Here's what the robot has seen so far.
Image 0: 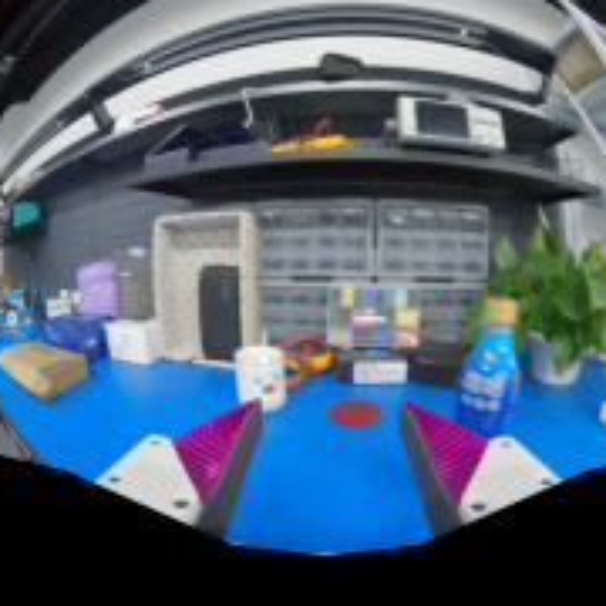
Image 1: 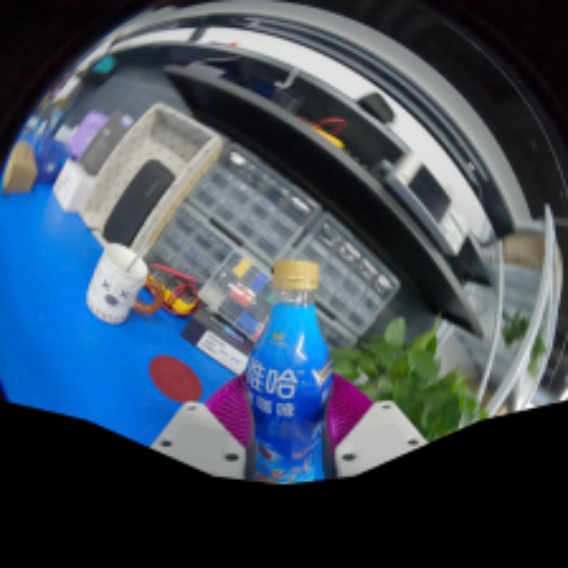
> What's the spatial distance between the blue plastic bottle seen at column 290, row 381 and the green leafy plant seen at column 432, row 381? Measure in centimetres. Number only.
38.9
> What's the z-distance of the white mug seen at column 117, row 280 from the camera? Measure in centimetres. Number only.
22.3
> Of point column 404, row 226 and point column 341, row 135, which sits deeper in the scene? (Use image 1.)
point column 341, row 135
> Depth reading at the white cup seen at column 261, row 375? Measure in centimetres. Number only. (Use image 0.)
44.6
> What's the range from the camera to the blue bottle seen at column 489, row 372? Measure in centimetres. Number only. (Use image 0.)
23.4
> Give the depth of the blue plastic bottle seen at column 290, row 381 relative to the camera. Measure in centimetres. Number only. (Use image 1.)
9.9
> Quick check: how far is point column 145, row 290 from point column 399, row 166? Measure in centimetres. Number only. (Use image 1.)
56.7
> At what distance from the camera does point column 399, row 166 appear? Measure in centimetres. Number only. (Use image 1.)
33.7
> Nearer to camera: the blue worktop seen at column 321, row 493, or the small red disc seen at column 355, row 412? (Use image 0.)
blue worktop
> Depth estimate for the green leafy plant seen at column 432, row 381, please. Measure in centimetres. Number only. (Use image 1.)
32.5
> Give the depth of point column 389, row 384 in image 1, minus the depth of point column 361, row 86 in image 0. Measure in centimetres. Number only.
-21.7
